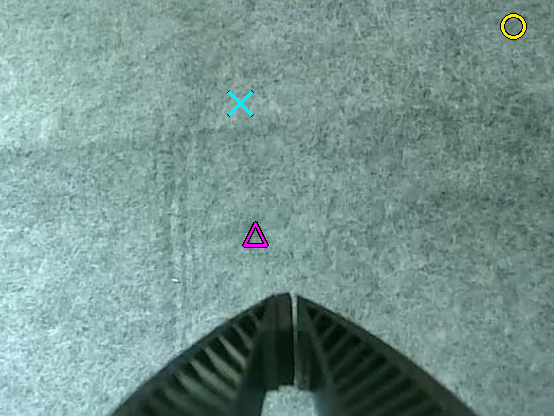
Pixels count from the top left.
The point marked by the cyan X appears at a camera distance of 30.3 cm.
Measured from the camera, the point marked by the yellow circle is 28.0 cm away.
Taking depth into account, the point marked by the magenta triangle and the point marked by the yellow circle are 16.1 cm apart.
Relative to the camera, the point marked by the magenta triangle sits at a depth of 28.9 cm.
